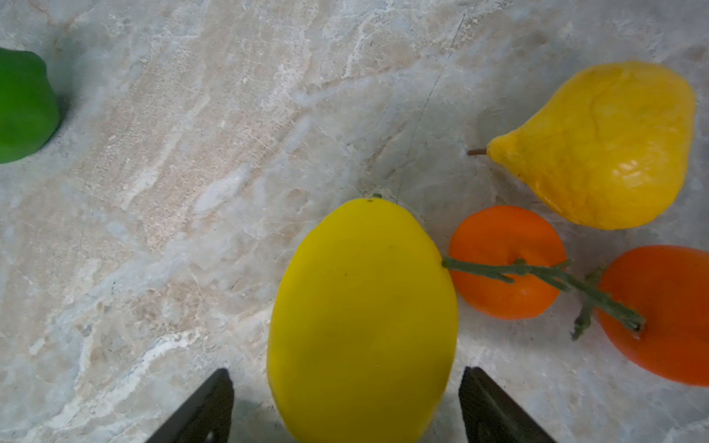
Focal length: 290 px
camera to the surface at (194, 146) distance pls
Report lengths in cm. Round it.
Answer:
17 centimeters.
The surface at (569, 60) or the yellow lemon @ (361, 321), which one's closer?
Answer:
The yellow lemon @ (361, 321).
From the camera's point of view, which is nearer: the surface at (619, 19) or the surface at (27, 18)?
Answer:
The surface at (619, 19).
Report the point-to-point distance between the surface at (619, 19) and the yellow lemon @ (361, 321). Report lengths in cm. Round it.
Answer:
20 centimeters.
